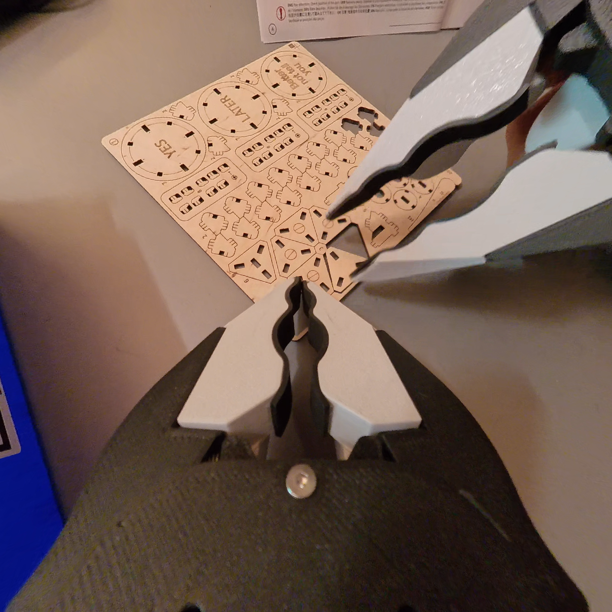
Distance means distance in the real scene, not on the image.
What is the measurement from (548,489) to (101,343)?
262 mm

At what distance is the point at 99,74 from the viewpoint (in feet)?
0.62

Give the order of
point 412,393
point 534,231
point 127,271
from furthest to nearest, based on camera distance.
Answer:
1. point 127,271
2. point 534,231
3. point 412,393

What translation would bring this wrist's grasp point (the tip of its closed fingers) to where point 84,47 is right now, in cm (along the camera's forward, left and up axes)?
(4.1, 16.7, 18.1)

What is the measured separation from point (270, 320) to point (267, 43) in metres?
0.26

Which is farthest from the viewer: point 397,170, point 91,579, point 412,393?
point 397,170

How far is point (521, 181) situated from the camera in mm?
93

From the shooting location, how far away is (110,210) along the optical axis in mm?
161

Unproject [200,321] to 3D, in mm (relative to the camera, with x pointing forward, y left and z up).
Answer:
(149, 61, -9)

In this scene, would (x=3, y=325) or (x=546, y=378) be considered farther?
(x=546, y=378)

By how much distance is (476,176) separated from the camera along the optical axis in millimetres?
206

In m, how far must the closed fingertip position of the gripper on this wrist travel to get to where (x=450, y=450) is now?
0.11

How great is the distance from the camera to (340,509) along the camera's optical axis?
0.05 meters

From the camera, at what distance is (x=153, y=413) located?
66mm

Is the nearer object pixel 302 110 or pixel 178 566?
pixel 178 566

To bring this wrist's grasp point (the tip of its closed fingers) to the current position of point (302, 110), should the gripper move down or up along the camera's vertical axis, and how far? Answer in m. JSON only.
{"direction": "up", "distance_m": 0.139}

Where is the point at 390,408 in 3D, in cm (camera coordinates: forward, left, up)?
(6.8, -2.2, -2.7)

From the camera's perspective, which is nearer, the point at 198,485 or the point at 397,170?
the point at 198,485

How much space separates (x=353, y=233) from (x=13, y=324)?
0.20m

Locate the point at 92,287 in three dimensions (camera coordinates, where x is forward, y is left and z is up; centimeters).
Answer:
(14.7, 12.2, 1.1)

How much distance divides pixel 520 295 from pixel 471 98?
13.9 cm

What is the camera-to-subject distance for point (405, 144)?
0.372 ft

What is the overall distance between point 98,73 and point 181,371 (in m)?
0.25

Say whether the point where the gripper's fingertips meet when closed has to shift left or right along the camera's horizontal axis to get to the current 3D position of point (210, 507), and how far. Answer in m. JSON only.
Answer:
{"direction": "left", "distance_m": 0.017}

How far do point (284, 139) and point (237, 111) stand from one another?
42 millimetres

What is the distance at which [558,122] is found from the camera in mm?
103

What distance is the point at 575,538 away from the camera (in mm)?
140
